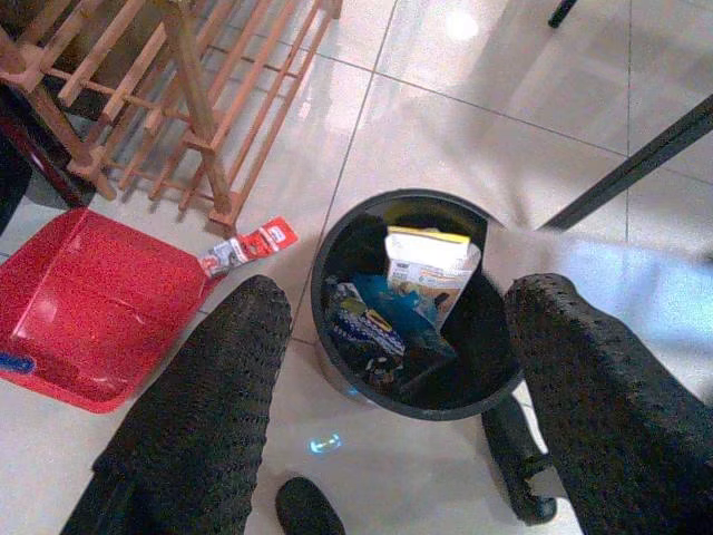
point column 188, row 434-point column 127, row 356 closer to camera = Point column 188, row 434.
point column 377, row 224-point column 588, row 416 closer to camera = Point column 588, row 416.
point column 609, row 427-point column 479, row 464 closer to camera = Point column 609, row 427.
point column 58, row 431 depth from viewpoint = 59.2 cm.
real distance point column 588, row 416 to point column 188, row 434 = 5.9 cm.
